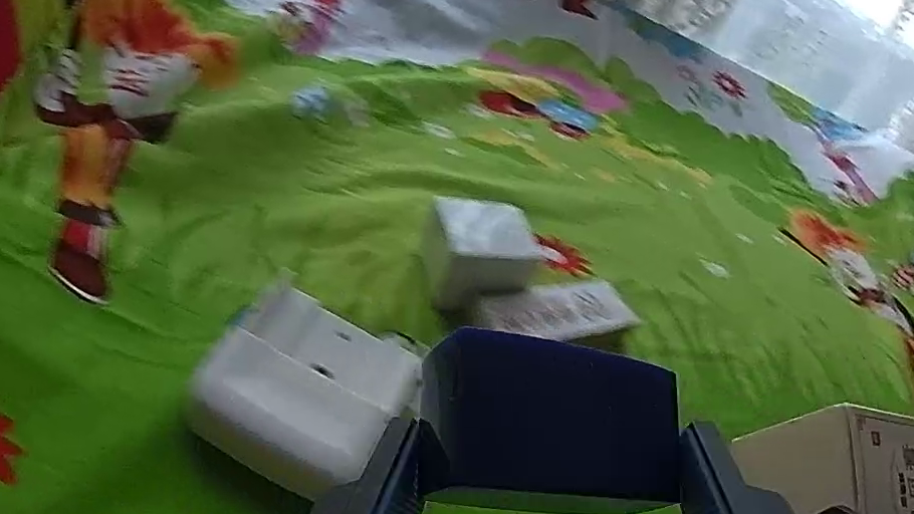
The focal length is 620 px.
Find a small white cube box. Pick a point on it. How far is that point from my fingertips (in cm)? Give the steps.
Where the fingertips would meet: pixel (548, 432), depth ≈ 13.1 cm
Small white cube box: pixel (479, 249), depth ≈ 26.2 cm
Ahead = object depth - fingertip depth = 26.2 - 13.1 = 13.1 cm
Right of the fingertips ≈ -2.9 cm
Down from the fingertips ≈ -4.4 cm
Straight-line distance = √(ahead² + right² + down²) = √(13.1² + (-2.9)² + (-4.4)²) = 14.1 cm
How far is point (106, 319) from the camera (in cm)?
17.5
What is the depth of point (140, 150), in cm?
22.7
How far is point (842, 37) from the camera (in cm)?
69.0
